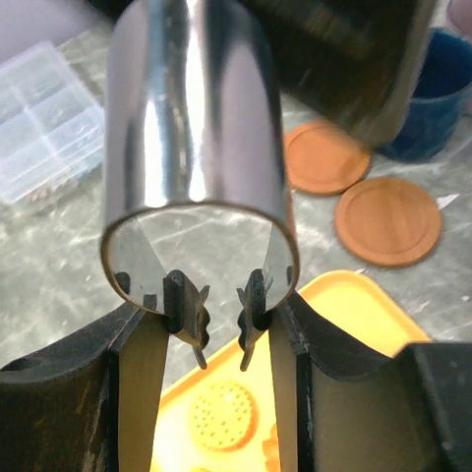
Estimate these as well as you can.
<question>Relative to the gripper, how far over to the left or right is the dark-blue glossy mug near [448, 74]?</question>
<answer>Best guess: 19.4 centimetres right.</answer>
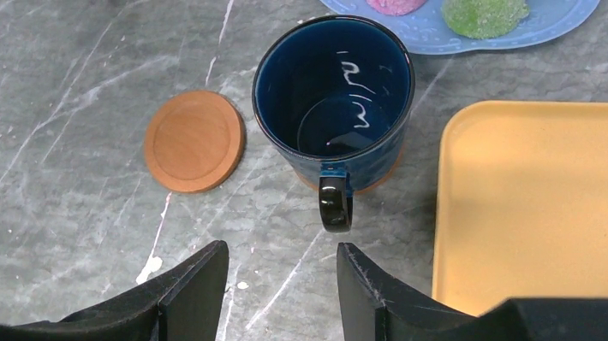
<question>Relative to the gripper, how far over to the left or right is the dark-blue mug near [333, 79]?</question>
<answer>Best guess: 3.1 centimetres right.</answer>
